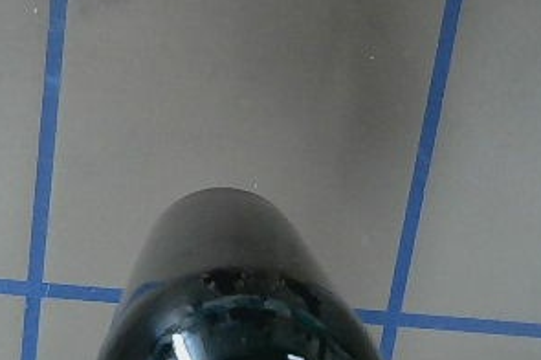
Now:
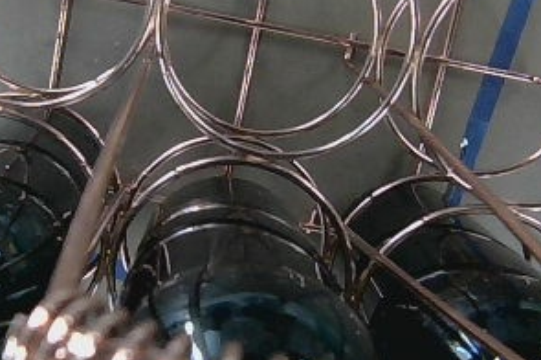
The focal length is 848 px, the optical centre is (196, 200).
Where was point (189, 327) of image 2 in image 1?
out of view
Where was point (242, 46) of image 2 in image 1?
out of view
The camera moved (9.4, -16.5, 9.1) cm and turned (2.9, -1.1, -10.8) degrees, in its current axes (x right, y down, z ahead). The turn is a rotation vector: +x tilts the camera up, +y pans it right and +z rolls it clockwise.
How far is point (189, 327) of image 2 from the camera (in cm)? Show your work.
In image 1: out of view, so can't triangulate
Depth by eye ≈ 19.1 cm
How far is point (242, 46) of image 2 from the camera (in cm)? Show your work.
In image 1: out of view, so can't triangulate
Depth by eye ≈ 39.0 cm
